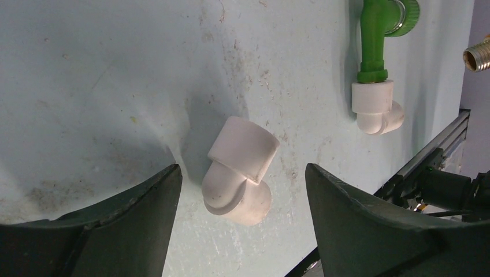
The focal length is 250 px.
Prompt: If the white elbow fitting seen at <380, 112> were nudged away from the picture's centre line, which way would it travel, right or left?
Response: right

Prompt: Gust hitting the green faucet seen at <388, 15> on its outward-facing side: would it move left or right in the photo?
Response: left

